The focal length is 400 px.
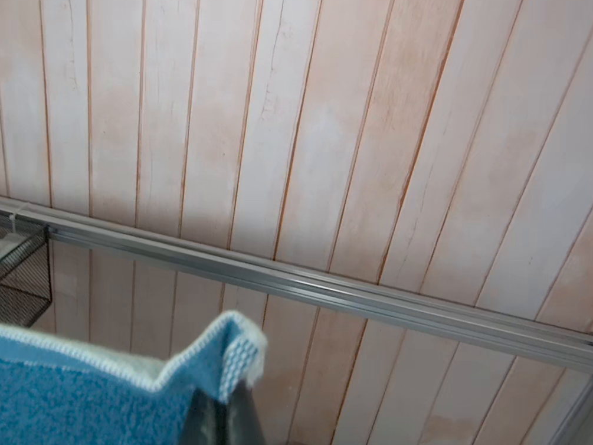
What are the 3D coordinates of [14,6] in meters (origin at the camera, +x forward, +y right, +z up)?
(0.423, -0.360, 0.259)

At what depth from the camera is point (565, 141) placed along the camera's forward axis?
47.5cm

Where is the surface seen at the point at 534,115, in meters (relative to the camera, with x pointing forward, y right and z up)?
(0.466, 0.243, 0.110)

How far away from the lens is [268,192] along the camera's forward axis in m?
0.52

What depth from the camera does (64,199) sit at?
541 mm

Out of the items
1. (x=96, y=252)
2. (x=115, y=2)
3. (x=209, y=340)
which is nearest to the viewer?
(x=209, y=340)

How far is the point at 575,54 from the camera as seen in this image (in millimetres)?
438

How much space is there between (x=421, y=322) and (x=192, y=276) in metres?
0.31

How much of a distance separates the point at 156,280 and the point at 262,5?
39.9 cm

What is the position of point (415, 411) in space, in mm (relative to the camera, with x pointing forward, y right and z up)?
(656, 161, -254)

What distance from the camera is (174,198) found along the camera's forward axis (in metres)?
0.53

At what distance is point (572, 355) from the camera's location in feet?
1.80

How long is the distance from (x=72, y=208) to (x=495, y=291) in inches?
23.08

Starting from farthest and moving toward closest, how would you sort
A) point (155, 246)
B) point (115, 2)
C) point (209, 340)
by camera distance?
point (155, 246) → point (115, 2) → point (209, 340)

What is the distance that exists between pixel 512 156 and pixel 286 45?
10.84 inches

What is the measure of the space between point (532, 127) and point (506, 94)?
0.147ft

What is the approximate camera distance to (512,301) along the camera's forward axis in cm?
56.6

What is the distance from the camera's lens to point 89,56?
0.45 meters

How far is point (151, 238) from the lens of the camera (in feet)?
1.79

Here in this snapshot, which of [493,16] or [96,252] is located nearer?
[493,16]

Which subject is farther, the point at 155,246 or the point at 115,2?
the point at 155,246

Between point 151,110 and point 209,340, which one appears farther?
point 151,110

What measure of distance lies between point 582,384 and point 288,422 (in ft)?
1.31
